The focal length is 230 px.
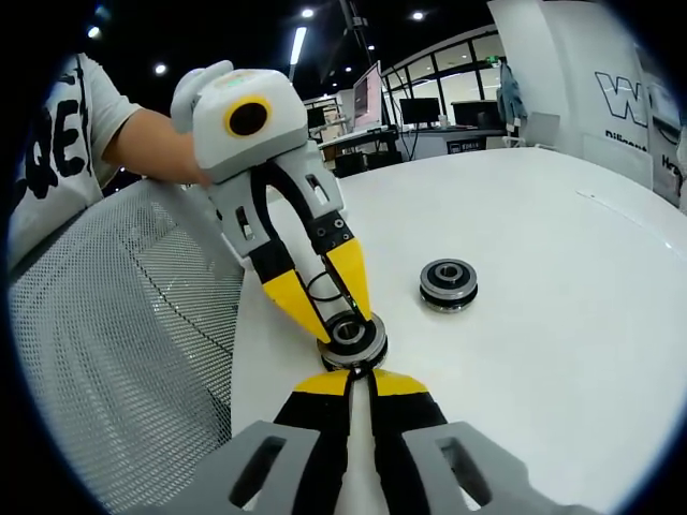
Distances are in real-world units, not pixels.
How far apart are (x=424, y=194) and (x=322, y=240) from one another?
27.9cm

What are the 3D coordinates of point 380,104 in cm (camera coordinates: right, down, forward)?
(8.4, -50.2, 58.6)

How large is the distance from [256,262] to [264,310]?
0.282 feet

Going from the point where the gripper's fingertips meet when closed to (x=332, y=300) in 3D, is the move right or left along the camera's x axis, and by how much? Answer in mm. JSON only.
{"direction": "left", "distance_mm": 22}

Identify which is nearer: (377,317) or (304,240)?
(377,317)

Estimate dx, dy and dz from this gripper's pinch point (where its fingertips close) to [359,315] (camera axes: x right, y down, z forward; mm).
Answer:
(-1, -30, 8)

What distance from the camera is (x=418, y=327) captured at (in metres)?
0.141

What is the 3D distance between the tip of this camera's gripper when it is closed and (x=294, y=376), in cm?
4.4

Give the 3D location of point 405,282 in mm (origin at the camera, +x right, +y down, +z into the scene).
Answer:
(42, 16, 182)

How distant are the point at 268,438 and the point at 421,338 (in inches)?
4.28

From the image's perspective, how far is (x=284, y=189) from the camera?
151 millimetres

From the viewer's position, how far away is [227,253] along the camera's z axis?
279 mm

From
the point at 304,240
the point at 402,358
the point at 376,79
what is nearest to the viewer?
the point at 402,358

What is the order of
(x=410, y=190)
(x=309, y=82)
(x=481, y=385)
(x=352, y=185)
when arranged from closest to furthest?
(x=481, y=385), (x=410, y=190), (x=352, y=185), (x=309, y=82)

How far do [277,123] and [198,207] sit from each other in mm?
222

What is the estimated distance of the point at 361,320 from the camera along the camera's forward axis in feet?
0.434

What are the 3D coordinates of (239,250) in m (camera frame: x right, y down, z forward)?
(-0.069, -0.008, 0.125)

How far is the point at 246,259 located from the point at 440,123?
2599mm

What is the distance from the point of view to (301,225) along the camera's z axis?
1.159 ft

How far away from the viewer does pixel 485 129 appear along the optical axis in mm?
1718

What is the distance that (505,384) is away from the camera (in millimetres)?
89

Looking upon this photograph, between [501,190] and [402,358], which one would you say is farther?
[501,190]

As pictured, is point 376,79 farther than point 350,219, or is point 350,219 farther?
point 376,79

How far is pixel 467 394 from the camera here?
94 mm

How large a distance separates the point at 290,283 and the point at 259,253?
27 millimetres

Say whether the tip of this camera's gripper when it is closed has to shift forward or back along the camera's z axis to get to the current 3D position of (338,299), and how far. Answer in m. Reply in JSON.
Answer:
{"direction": "forward", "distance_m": 0.060}

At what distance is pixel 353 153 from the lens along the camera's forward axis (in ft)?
9.549
